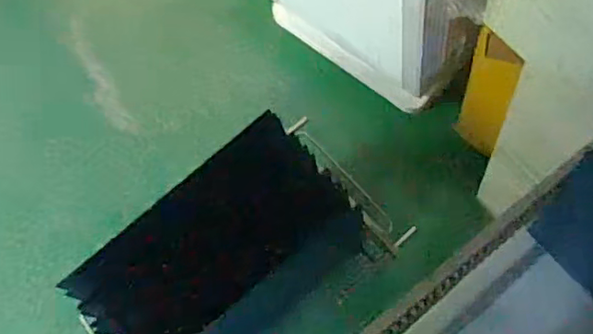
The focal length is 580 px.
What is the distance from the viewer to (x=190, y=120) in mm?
1845

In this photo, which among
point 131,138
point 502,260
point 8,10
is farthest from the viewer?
point 8,10

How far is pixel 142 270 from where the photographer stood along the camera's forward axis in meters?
1.305

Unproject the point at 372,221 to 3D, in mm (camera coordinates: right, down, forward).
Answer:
(177, 120, 1289)

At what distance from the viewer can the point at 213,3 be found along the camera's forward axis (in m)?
2.088

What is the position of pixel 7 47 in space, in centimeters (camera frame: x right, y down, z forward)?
(-95.7, -41.9, 219.7)

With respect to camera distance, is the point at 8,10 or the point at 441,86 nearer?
the point at 441,86

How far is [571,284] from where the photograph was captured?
3.091 feet

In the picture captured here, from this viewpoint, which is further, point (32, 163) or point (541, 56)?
point (32, 163)

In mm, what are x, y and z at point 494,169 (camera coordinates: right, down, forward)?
(410, 6, 1141)

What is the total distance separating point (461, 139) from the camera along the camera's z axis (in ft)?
5.593

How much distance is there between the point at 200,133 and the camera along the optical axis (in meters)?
1.808

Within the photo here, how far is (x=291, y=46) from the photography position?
1.918 m

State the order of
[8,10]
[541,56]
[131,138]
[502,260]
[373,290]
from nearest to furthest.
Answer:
1. [541,56]
2. [502,260]
3. [373,290]
4. [131,138]
5. [8,10]

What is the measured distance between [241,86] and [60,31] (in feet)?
2.329

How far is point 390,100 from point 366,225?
0.576 metres

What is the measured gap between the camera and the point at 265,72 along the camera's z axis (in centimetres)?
192.9

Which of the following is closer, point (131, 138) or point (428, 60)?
point (428, 60)

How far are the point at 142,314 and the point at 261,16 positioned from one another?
1.110m

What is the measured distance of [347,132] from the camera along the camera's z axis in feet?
6.140

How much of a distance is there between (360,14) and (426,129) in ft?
1.495

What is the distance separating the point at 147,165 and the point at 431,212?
0.874 m
